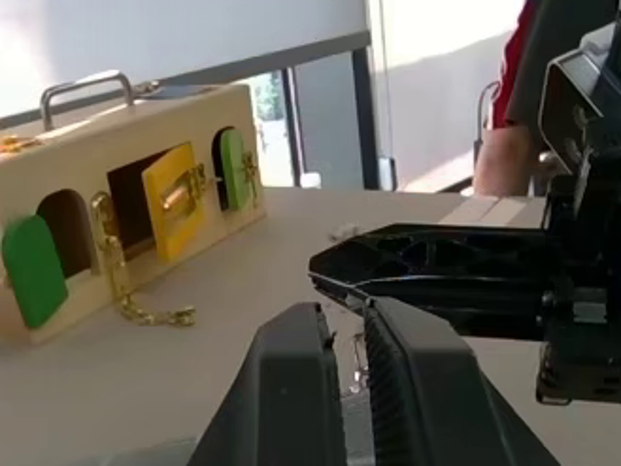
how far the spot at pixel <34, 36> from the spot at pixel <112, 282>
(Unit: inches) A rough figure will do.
18 in
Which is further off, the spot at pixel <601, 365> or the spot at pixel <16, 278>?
the spot at pixel <16, 278>
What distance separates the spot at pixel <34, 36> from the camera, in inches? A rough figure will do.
35 in
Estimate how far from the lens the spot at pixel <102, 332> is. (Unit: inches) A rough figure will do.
20 in
